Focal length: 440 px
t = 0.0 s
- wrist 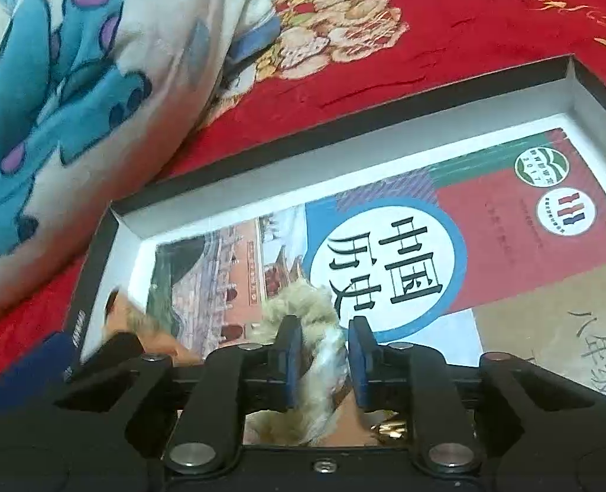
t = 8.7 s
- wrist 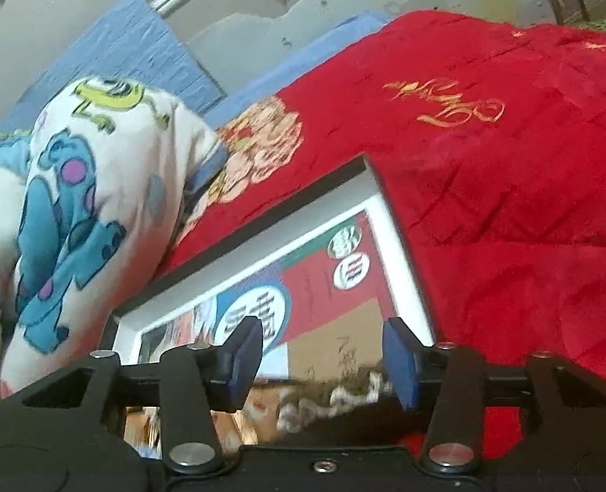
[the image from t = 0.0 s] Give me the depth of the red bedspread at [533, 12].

30.8 centimetres

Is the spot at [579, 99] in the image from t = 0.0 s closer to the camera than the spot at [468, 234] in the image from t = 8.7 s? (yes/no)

yes

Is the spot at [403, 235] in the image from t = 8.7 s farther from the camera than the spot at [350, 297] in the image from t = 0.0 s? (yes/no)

yes

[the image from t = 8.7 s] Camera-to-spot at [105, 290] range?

47.4 centimetres

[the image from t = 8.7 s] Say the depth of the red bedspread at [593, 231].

20.6 centimetres

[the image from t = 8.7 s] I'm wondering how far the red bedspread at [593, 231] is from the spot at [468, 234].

8.4 centimetres

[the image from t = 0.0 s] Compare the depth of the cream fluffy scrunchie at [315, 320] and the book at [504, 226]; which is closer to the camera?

the cream fluffy scrunchie

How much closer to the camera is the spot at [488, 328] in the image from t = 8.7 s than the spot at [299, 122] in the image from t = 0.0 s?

11.3 centimetres

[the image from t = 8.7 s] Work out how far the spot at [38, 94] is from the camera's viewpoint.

103.7 centimetres

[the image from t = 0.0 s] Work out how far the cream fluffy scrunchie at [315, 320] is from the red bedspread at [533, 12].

34.4 centimetres

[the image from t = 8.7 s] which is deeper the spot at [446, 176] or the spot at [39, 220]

the spot at [39, 220]

